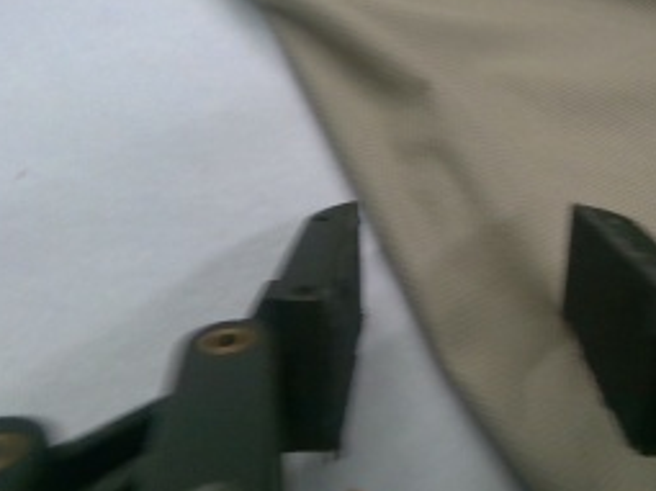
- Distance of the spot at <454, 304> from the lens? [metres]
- About 0.103m.
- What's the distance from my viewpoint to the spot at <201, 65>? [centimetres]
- Depth: 14.2cm.
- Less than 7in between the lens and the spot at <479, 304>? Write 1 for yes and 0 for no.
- 1
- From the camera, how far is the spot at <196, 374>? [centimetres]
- 6.7cm, roughly.
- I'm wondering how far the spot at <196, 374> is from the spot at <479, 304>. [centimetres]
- That's roughly 5.7cm.
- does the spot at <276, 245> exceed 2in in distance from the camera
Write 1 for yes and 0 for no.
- 1
